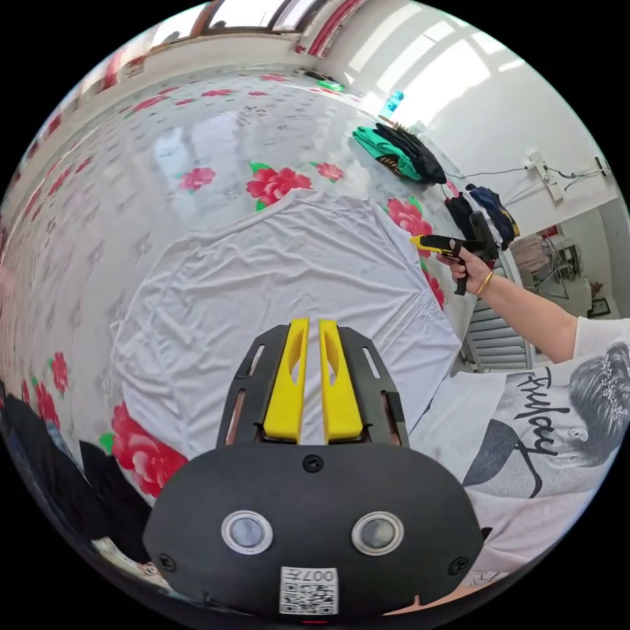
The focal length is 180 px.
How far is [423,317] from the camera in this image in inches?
14.24

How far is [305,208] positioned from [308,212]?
11 mm

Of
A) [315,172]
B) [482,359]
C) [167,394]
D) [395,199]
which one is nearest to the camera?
[167,394]

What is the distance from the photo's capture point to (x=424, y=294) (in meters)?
0.375

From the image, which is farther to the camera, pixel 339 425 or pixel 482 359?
pixel 482 359

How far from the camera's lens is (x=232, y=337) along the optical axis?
0.753 ft

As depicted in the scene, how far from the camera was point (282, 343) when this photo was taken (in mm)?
98

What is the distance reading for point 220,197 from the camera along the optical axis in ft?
0.844

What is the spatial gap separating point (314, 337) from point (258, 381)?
0.203 metres

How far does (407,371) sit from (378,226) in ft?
1.026

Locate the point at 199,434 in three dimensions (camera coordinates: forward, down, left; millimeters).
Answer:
(186, 150, 158)

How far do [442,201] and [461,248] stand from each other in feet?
1.601

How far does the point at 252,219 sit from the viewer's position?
271mm

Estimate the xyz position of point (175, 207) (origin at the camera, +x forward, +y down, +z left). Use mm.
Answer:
(225, -195, 246)

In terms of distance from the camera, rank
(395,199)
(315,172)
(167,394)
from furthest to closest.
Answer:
(395,199)
(315,172)
(167,394)

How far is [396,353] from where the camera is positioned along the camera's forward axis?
0.317m

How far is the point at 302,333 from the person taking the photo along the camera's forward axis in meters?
0.111

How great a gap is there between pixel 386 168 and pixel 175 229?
24.26 inches

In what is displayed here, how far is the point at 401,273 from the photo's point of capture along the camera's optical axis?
1.189 ft

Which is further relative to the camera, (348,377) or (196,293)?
(196,293)

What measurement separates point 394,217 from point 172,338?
523mm

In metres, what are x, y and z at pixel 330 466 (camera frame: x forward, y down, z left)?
(0.045, 0.044, -0.004)

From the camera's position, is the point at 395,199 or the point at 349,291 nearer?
the point at 349,291
